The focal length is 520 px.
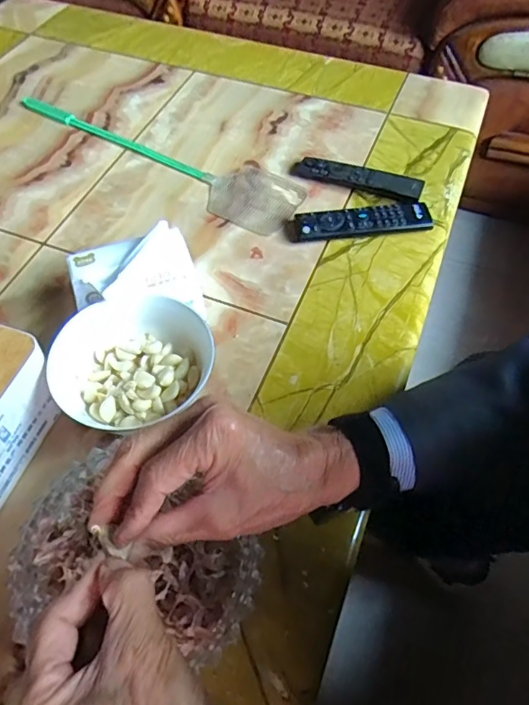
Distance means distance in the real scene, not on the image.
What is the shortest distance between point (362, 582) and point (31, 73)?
977mm

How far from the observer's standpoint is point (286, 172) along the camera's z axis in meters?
0.69

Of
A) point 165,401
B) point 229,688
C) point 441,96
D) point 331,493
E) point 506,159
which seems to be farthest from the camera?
point 506,159

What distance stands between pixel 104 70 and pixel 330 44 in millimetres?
539

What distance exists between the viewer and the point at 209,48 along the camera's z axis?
0.87 metres

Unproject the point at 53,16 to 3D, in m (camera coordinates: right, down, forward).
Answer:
(-0.382, -0.607, 0.940)

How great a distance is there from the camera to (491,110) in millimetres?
1141

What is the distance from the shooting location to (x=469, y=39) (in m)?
1.03

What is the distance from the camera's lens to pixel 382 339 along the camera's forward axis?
21.42 inches

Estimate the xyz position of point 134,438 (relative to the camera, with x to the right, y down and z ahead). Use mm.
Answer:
(-76, 50, 303)

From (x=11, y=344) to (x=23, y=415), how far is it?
0.06 metres

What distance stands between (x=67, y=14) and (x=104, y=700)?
1088 mm

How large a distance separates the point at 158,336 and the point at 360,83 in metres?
0.56

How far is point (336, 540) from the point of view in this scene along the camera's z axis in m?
0.44

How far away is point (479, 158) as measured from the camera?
1223 mm

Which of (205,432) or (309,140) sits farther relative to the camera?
(309,140)

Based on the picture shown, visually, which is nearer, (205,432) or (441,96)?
(205,432)

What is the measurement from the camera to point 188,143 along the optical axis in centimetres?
73.1

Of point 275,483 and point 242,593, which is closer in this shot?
point 275,483

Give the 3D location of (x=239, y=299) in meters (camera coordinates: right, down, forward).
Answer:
(-0.028, -0.059, 0.578)

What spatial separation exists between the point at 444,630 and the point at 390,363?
19.55 inches

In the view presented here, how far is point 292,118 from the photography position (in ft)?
2.52

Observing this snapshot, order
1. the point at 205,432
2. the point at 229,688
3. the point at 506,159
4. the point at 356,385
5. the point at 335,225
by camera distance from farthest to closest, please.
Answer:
the point at 506,159, the point at 335,225, the point at 356,385, the point at 229,688, the point at 205,432
